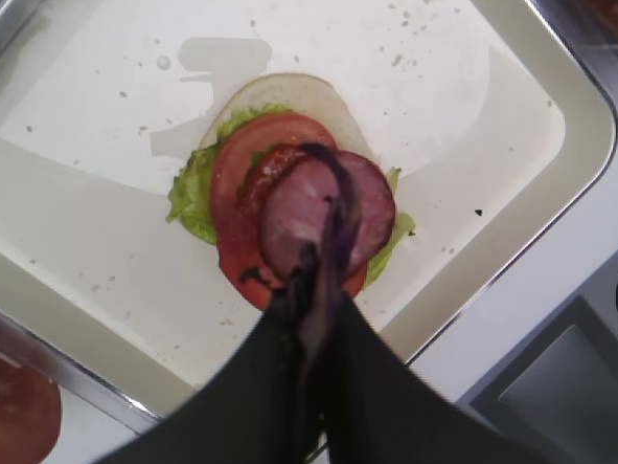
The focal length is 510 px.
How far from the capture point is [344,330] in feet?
0.316

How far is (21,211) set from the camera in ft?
0.772

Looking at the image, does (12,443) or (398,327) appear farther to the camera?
(398,327)

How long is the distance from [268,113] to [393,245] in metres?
0.092

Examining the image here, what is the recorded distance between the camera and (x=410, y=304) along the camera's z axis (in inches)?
10.92

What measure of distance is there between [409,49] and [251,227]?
0.110 m

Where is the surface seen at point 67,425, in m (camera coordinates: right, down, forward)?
(-0.127, 0.101, 0.276)

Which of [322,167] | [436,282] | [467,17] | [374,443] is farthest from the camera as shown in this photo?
[436,282]

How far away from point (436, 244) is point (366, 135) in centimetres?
7.0

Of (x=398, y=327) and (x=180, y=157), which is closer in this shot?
(x=180, y=157)

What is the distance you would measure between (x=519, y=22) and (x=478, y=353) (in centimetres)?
17.8

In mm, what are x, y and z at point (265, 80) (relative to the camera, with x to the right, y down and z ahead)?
(-19, -66, 219)

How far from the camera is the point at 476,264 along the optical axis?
0.861 feet

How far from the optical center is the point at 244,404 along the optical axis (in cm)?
7.3

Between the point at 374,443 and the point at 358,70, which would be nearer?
the point at 374,443

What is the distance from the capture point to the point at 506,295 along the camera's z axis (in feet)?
0.945

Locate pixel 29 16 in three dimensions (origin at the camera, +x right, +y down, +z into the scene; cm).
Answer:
(-11.6, -8.9, 21.0)

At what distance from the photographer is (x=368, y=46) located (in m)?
0.232

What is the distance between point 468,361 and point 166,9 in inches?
9.53

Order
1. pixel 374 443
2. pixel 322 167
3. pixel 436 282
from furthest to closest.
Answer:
pixel 436 282, pixel 322 167, pixel 374 443

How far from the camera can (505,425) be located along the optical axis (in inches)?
15.25

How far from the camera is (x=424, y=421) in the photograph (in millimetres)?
68

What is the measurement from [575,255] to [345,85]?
0.528 ft
